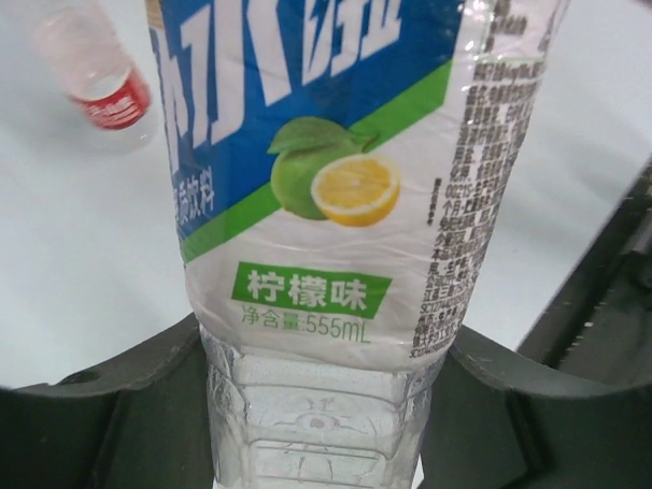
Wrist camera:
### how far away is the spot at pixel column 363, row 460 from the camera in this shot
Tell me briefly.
Approximately 10.0 cm.

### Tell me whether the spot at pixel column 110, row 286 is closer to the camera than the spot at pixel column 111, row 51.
no

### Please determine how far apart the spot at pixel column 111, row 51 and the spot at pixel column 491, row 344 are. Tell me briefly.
Looks like 37.5 cm.

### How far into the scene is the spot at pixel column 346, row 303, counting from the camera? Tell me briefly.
Around 7.8 cm.

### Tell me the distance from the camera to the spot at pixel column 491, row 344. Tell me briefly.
Roughly 9.8 cm from the viewpoint.

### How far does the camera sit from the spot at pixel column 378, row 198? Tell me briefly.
Maybe 6.8 cm.

